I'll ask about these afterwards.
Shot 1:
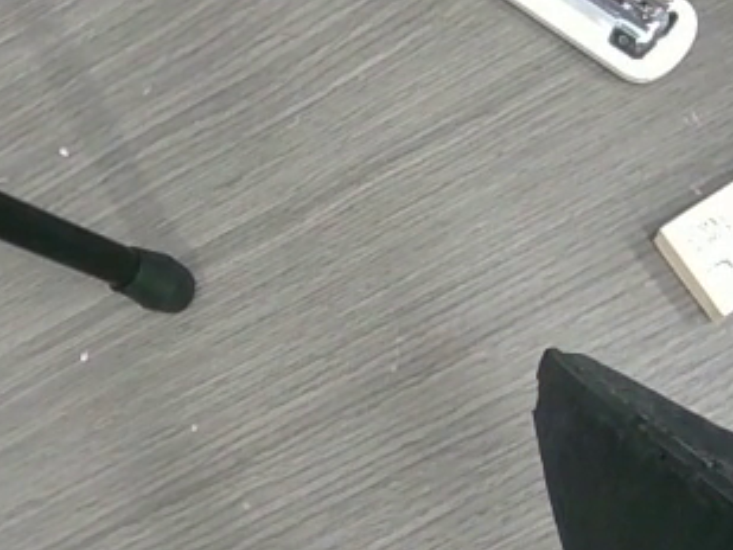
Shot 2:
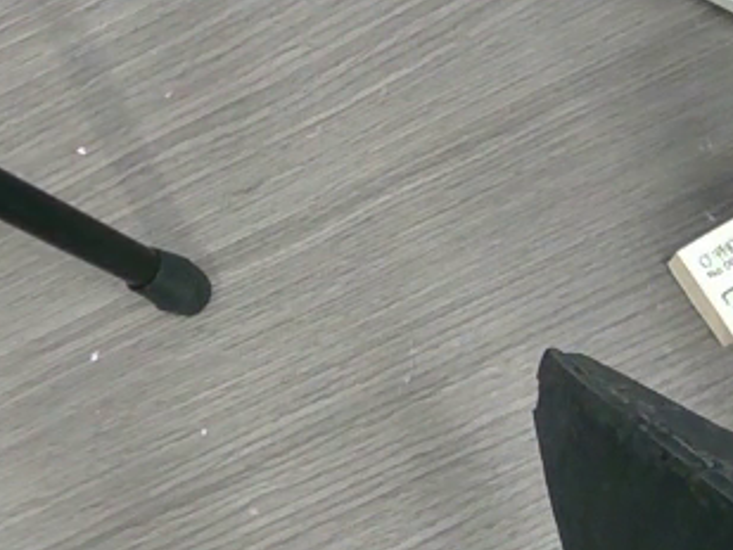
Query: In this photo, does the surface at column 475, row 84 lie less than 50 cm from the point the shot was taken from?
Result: Yes
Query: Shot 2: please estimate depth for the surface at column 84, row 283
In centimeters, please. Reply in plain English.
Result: Approximately 34.5 cm.
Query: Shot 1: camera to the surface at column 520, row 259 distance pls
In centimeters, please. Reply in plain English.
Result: Approximately 33.0 cm.
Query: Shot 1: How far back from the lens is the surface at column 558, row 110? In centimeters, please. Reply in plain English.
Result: I'd estimate 33.5 cm.
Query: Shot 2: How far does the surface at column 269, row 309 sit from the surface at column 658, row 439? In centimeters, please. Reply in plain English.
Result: Straight line: 23.8 cm.
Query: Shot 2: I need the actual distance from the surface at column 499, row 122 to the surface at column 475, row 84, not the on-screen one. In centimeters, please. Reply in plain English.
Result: ~1.6 cm
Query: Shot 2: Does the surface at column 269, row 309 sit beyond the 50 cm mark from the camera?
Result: No
